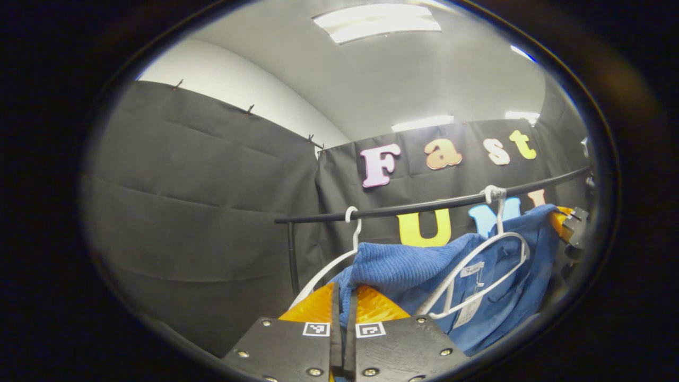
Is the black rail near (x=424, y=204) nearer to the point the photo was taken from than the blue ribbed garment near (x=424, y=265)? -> no
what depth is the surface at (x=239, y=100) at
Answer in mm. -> 919 mm
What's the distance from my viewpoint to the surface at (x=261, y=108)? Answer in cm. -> 112.5 cm
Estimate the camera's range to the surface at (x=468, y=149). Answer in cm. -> 79.8 cm
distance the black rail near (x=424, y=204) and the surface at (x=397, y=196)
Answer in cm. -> 71.6 cm
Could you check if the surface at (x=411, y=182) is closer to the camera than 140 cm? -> yes
